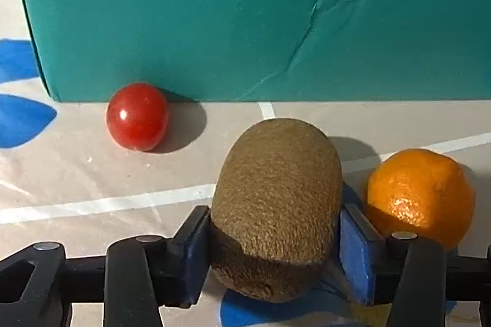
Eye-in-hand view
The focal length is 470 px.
Shifting my gaze from the orange fruit at column 419, row 191 to the brown kiwi at column 277, row 202 in this shot, do my eyes move left or right?
Answer: Left.
If the cherry tomato at column 138, row 109 and the orange fruit at column 419, row 191 swapped places, on which side of the cherry tomato at column 138, row 109 would the orange fruit at column 419, row 191 then be in the image, right or left?
Answer: Left.
In standard image coordinates, where y grows downward, which of the orange fruit at column 419, row 191 or the cherry tomato at column 138, row 109 has the larger y value?
Answer: The orange fruit.
From the camera's view, which of left or right makes the statement 'the cherry tomato at column 138, row 109 lies to the ___ of the brown kiwi at column 277, row 202' untrue?
Answer: Right.
